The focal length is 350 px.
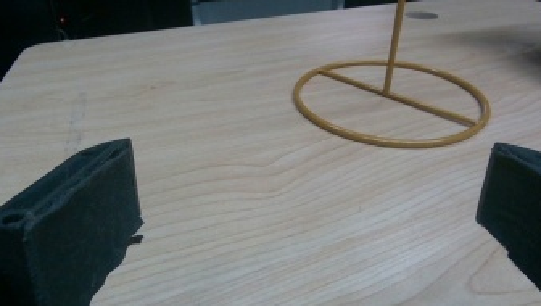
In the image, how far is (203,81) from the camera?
1.122ft

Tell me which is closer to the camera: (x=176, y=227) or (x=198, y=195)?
(x=176, y=227)

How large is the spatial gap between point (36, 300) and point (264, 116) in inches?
9.09

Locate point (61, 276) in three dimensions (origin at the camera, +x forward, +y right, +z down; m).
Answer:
(0.062, -0.037, 0.022)

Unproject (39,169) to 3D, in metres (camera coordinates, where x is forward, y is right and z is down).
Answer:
(0.230, -0.152, 0.011)

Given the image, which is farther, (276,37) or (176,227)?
(276,37)

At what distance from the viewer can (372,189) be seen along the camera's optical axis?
0.671 ft

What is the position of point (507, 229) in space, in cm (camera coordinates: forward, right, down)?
(8.2, 5.6, 1.8)

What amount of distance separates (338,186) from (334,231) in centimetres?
3.6

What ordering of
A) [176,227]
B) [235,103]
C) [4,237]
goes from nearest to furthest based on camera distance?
[4,237] < [176,227] < [235,103]

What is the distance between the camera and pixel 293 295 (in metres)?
0.150

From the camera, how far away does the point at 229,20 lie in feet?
5.718

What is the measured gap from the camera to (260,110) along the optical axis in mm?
288

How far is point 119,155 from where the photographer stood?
0.268ft

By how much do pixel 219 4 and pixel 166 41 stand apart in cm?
135.8

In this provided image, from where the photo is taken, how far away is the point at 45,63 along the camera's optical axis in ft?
1.306

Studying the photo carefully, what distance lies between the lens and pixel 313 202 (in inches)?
7.78

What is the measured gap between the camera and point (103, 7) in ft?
5.407

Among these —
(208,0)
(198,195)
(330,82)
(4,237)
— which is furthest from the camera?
(208,0)

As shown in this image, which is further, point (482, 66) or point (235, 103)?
point (482, 66)

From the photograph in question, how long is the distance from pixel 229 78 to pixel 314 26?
0.688 ft

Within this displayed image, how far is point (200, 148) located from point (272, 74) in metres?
0.139

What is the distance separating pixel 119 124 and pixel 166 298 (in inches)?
6.64
